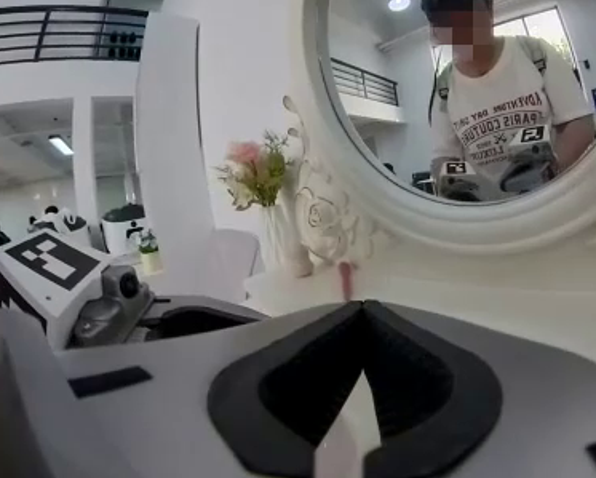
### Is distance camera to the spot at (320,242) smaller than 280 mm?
No.

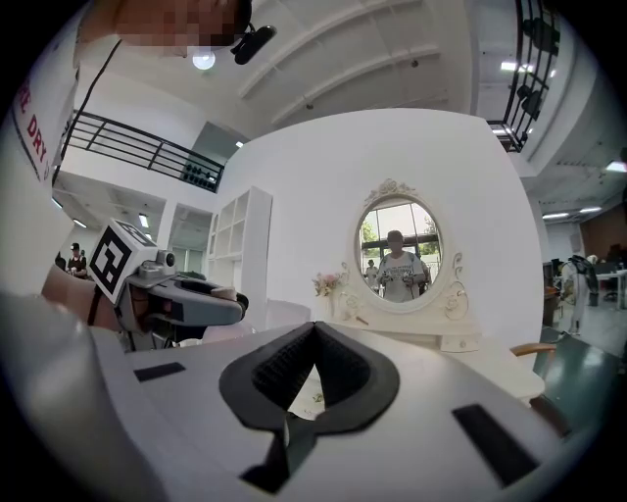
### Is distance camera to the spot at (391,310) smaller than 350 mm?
No.

